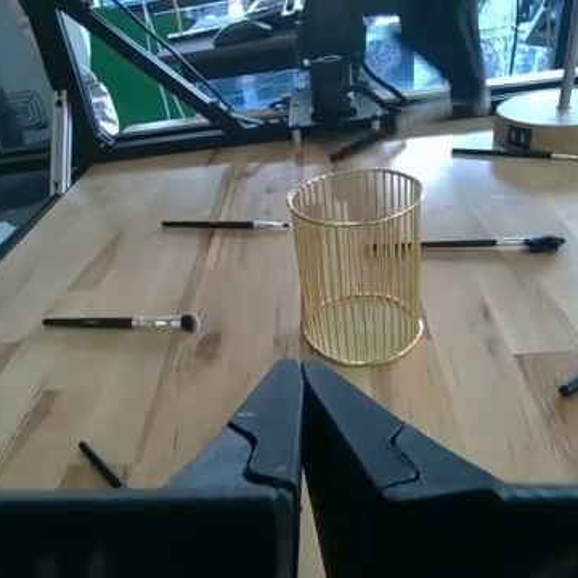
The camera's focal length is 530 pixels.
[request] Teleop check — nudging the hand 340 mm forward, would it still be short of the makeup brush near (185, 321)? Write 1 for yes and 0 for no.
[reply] 0
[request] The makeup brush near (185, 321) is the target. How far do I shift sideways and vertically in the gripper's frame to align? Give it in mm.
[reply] left 65 mm, down 105 mm
